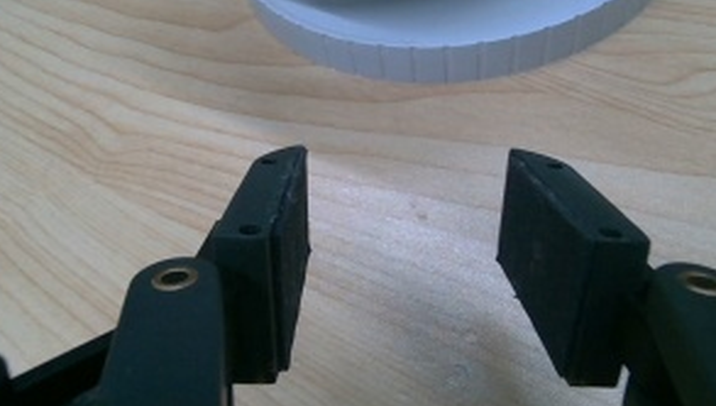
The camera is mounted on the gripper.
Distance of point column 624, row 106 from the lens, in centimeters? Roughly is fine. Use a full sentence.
The range from the camera to point column 624, row 106 is 15cm.

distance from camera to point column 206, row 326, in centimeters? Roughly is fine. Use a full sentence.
Point column 206, row 326 is at a depth of 6cm.

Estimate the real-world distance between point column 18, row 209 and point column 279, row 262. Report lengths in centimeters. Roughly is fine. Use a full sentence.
Point column 18, row 209 and point column 279, row 262 are 13cm apart.

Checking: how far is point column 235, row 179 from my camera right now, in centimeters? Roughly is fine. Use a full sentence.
Point column 235, row 179 appears at a camera distance of 16cm.

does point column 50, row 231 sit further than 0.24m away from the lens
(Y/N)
N

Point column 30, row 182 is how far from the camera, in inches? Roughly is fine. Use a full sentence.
The distance from the camera to point column 30, row 182 is 7in.

